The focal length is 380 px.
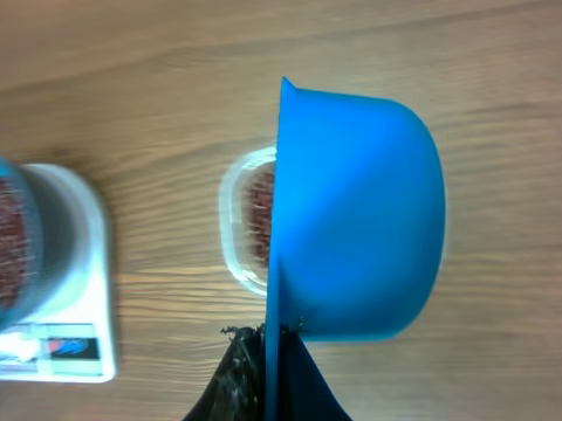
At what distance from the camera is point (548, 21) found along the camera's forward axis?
1.013ft

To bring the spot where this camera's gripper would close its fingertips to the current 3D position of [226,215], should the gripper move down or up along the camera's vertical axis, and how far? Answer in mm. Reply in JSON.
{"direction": "up", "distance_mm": 30}

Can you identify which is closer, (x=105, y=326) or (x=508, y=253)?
(x=508, y=253)

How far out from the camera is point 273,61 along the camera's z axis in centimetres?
35.4

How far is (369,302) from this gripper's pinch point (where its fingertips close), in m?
0.03

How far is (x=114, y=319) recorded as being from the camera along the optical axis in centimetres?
38.0

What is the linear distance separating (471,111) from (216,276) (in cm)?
27.0

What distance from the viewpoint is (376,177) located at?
4.00 inches

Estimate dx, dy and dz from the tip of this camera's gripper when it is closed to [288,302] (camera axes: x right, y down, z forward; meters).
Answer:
(0.003, -0.011, 0.002)

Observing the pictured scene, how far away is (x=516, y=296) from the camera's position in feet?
1.02

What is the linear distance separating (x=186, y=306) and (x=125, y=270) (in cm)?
7.4

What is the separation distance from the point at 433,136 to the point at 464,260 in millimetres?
108

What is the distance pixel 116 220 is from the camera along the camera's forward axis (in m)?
0.38

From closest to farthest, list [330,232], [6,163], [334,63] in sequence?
[330,232] < [6,163] < [334,63]

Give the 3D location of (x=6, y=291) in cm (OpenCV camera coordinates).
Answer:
(-25.6, 7.6, 34.8)

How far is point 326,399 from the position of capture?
60 millimetres

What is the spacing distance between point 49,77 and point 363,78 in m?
0.33

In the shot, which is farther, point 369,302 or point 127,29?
point 127,29

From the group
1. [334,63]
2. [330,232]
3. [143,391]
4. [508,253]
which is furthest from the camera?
[143,391]

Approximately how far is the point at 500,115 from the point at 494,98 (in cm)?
1.5

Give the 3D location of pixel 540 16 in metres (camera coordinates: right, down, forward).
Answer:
(0.212, -0.159, 0.310)

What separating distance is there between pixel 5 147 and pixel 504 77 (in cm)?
50.2

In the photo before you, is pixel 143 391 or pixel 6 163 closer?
pixel 6 163

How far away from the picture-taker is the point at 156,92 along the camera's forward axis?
1.236 feet

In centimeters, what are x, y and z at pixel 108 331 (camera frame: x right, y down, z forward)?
(-16.8, 11.8, 36.5)

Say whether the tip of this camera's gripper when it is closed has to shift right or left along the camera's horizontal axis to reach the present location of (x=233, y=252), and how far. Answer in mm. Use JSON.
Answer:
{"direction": "left", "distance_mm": 34}

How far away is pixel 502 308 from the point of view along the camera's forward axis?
0.31m
